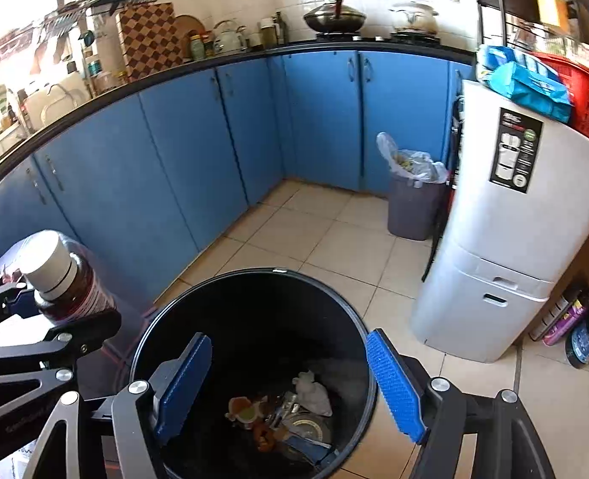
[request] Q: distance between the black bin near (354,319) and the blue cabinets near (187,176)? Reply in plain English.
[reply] From the black bin near (354,319) to the blue cabinets near (187,176) it is 88.7 centimeters.
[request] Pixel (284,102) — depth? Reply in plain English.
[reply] From the viewpoint of this photo, pixel (284,102) is 118.8 centimeters away.
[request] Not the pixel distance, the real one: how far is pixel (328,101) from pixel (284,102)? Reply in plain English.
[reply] A straight line from pixel (328,101) to pixel (284,102) would be 23.7 centimeters long.
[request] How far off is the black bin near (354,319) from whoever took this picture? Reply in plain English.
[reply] The estimated depth of the black bin near (354,319) from the camera is 20.8 centimeters.
